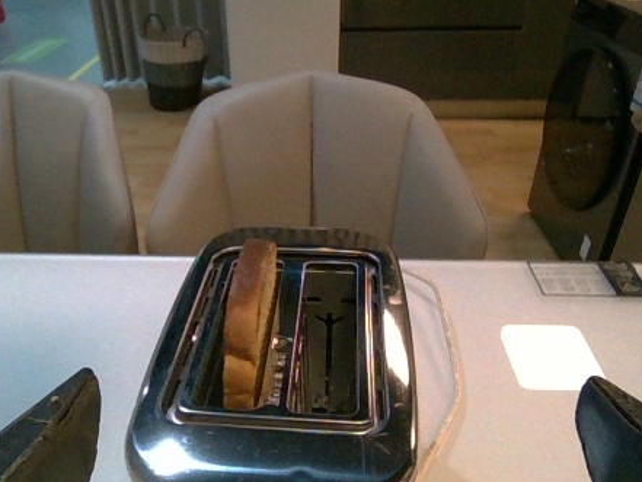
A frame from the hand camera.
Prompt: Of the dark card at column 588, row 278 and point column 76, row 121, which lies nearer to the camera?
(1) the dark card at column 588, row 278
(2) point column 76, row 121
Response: (1) the dark card at column 588, row 278

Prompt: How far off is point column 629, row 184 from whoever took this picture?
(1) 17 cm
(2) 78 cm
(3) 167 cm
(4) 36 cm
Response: (3) 167 cm

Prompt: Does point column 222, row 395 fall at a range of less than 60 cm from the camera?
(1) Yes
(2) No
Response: (1) Yes

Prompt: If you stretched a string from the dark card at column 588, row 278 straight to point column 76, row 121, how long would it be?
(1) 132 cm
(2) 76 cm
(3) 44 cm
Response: (2) 76 cm

